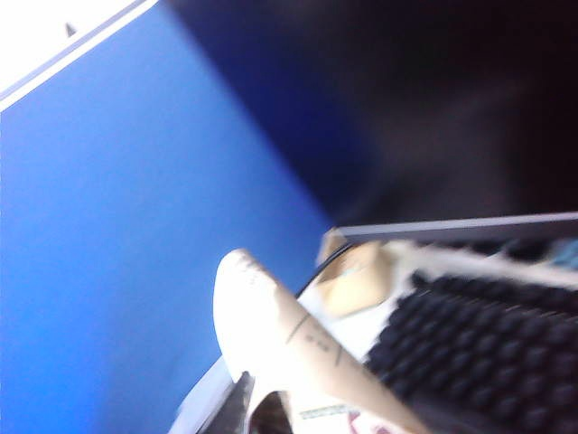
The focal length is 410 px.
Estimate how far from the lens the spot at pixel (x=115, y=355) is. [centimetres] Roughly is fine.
48 cm
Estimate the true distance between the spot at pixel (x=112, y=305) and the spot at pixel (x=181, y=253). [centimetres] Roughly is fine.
10 cm
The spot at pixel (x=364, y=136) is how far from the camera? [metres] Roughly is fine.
0.26 m
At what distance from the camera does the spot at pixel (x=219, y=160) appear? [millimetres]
540 mm
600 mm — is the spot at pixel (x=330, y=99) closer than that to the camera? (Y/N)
Y
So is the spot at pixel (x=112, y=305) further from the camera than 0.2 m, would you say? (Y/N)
Y
